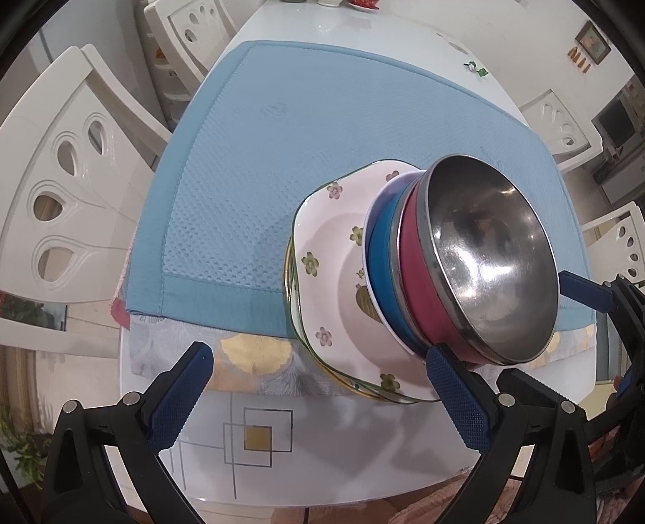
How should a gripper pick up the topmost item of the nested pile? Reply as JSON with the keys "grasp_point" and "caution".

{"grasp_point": "rim", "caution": "lift slowly so the items nested beneath do not come along or tip over"}

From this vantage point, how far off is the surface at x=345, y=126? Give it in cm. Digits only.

27.6

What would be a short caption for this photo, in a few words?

Stacked dishes on a dining table

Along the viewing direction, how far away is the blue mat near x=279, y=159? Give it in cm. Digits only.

24.4

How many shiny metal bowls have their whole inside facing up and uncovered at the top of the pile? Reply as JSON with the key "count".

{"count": 1}

